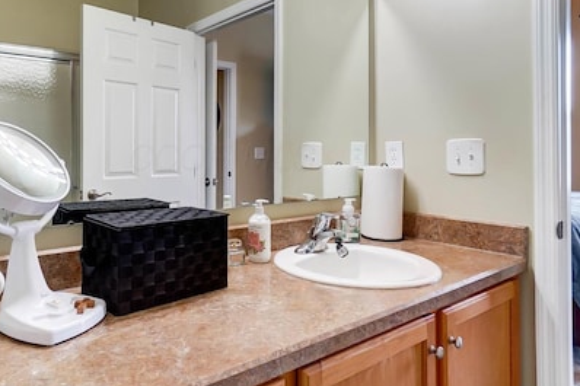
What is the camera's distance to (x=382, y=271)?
1.41 meters

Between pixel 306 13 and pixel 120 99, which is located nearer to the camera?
pixel 120 99

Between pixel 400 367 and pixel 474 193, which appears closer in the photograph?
pixel 400 367

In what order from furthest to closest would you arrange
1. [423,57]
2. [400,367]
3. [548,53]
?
1. [423,57]
2. [548,53]
3. [400,367]

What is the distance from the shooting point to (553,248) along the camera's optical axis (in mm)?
1378

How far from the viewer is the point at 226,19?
135cm

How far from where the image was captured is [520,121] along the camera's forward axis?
140 centimetres

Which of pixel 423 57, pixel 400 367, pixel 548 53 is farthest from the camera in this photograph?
pixel 423 57

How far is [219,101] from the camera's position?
133cm

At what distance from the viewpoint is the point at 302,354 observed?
759mm

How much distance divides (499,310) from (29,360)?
3.84 feet

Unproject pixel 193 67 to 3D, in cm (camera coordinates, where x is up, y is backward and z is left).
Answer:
(38, -124, 29)

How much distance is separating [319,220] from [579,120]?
401cm

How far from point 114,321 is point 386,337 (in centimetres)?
54

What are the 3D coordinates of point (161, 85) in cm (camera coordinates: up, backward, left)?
(31, -117, 37)

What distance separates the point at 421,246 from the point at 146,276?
988 millimetres

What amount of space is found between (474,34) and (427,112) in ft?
0.94

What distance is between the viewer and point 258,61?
145 centimetres

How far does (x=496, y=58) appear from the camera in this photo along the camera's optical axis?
1428 mm

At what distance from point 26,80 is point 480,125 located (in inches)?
52.4

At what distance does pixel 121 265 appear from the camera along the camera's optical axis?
0.79 m

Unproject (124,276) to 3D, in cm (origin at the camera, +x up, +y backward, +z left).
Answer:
(-16, -80, 32)
